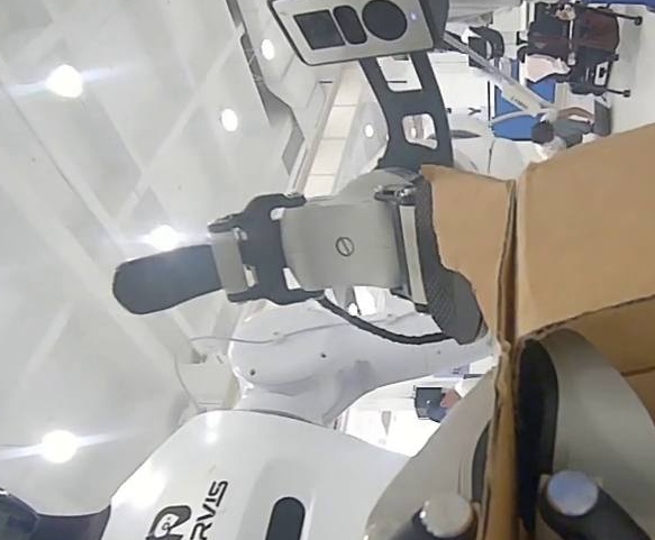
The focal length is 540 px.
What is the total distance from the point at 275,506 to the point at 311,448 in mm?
60

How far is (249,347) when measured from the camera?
591 millimetres

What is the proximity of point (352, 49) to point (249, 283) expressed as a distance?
11.2 cm

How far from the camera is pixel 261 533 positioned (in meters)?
0.386

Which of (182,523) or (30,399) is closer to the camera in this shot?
(182,523)

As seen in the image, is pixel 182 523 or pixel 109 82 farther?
pixel 109 82

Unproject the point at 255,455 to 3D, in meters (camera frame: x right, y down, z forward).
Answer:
(-0.054, 0.142, 0.433)

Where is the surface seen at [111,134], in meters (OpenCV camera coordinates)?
(-1.508, -0.977, 4.671)

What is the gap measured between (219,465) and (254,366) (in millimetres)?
164

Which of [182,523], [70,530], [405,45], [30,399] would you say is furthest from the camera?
[30,399]

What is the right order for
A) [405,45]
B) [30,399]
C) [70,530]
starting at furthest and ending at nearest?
[30,399], [70,530], [405,45]

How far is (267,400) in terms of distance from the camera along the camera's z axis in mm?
575

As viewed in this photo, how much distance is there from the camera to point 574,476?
0.260 feet

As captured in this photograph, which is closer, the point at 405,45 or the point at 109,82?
the point at 405,45

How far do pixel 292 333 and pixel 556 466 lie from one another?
1.676 feet

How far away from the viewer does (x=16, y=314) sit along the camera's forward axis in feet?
12.802

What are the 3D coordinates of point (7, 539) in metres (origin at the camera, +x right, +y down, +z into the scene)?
(-0.253, 0.212, 0.467)

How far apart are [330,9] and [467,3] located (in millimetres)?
1904

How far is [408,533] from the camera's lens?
7.9cm

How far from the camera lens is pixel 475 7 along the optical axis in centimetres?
190.7

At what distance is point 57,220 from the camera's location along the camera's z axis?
4.192m

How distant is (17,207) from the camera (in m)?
3.988

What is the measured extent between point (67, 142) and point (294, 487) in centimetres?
440.1
